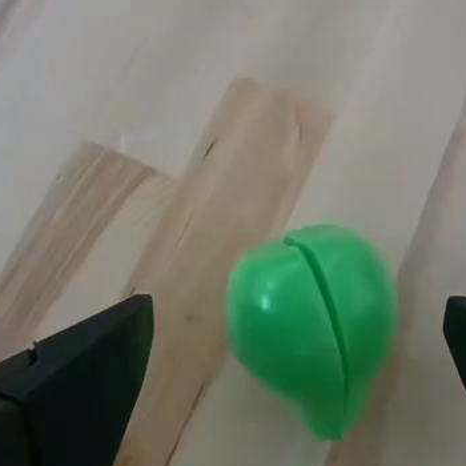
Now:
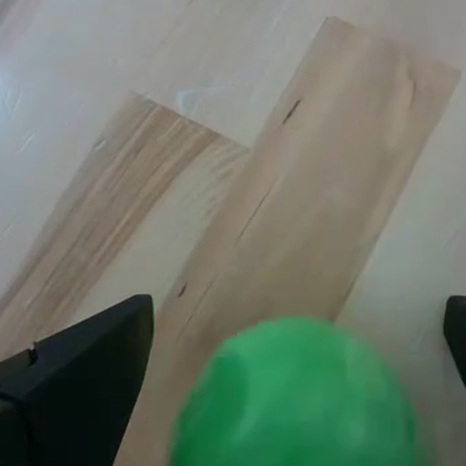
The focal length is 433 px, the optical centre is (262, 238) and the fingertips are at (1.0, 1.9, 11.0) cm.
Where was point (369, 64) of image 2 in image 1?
[267, 112]
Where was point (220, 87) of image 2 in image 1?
[154, 132]
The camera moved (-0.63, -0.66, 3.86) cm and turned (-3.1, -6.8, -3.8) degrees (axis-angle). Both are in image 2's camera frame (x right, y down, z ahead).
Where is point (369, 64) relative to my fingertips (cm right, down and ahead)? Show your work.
In image 1: (267, 112)
Lens distortion: small
Without the rotation = (267, 112) rotated by (3.1, 6.8, 3.8) degrees = (329, 87)
Disparity in x = 329 - 369 = -40 px
Pixels from centre = 329 - 262 = 67 px
Depth = (focal length × move right - pixels from centre × move ahead) / disparity = (433 × (-0.63) - 67 × 3.86) / (-40) = (-272.79 - 258.62) / (-40) = -531.41 / (-40) = 13.3 cm
Right of the camera = (x - centre x) × depth / focal length = (369 - 262) × 13.3 / 433 = 3.3 cm
Down from the camera = (y - centre y) × depth / focal length = (64 - 238) × 13.3 / 433 = -5.3 cm
Offset = (right, down, depth) - fingertips = (3.3, -5.3, 13.3) - (1.0, 1.9, 11.0) = (2.3, -7.2, 2.3) cm
Between the fingers? no
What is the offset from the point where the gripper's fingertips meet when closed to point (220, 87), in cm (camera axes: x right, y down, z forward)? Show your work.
In image 1: (154, 132)
Lens distortion: small
Without the rotation = (154, 132) rotated by (3.1, 6.8, 3.8) degrees = (214, 104)
Disparity in y = 104 - 87 = 17 px
Pixels from centre = 104 - 238 = -134 px
Depth = (focal length × move down - pixels from centre × move ahead) / disparity = (433 × (-0.66) - (-134) × 3.86) / 17 = (-285.78 - (-517.24)) / 17 = 231.46 / 17 = 13.6 cm
Right of the camera = (x - centre x) × depth / focal length = (220 - 262) × 13.6 / 433 = -1.3 cm
Down from the camera = (y - centre y) × depth / focal length = (87 - 238) × 13.6 / 433 = -4.7 cm
Offset = (right, down, depth) - fingertips = (-1.3, -4.7, 13.6) - (1.0, 1.9, 11.0) = (-2.3, -6.6, 2.6) cm
Between the fingers? no
